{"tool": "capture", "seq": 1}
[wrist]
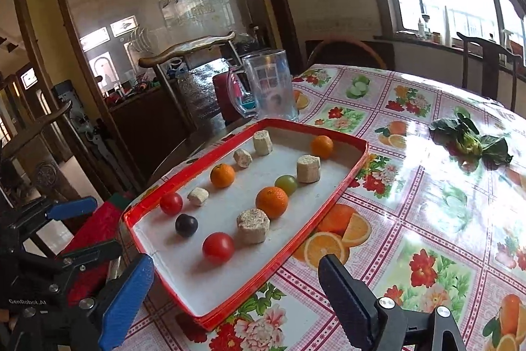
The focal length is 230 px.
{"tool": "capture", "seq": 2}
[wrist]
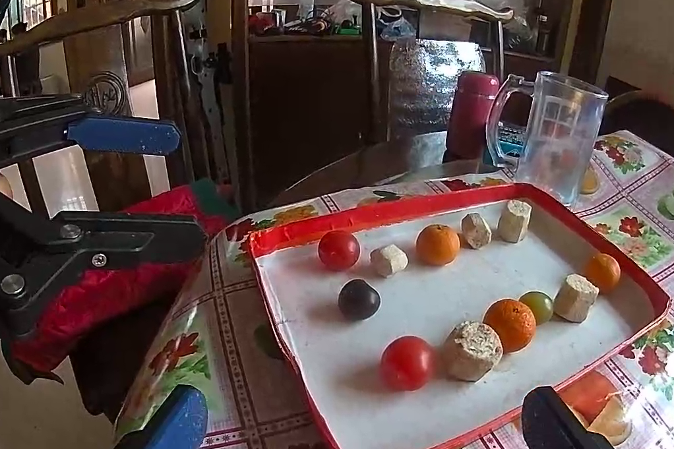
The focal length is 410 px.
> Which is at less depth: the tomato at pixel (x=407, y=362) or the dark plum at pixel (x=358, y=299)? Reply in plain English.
It looks like the tomato is nearer.
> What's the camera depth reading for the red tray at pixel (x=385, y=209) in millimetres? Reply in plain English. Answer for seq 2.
The camera is 345 mm from the red tray at pixel (x=385, y=209).
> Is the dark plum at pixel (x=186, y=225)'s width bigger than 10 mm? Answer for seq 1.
yes
